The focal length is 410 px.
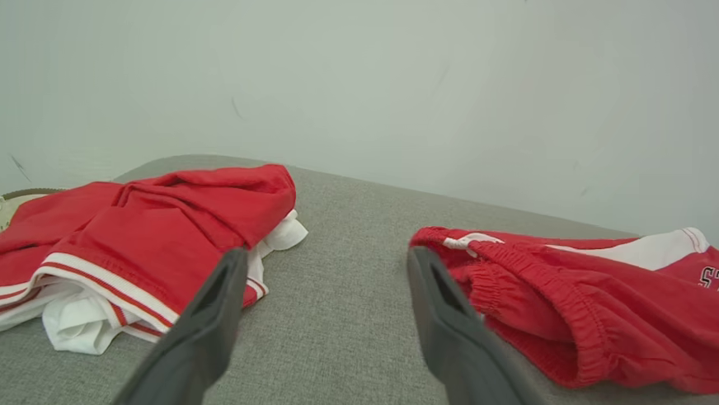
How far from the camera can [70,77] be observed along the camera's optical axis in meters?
0.628

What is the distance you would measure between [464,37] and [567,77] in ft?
0.496

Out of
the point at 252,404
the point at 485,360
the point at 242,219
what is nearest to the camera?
the point at 485,360

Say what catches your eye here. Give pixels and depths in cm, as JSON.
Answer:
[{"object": "shorts", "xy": [620, 316], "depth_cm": 22.6}]

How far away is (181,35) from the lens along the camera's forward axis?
1.945ft

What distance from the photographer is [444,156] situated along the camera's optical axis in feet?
2.067

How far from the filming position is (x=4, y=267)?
0.209 metres

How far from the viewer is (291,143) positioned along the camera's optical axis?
64.0cm

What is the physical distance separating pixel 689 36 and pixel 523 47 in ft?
0.676

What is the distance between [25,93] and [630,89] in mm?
946

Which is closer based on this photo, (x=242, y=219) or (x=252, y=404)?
(x=252, y=404)

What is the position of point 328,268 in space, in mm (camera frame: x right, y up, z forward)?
(-23, -48, 295)

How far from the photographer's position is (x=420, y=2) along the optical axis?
0.557 metres

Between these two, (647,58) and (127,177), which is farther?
(647,58)

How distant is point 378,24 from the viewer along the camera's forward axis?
0.571 meters

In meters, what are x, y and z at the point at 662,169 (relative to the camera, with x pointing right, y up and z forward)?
(0.436, 0.047, 0.618)

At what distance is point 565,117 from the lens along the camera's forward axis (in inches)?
23.61

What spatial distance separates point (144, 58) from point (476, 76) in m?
0.500
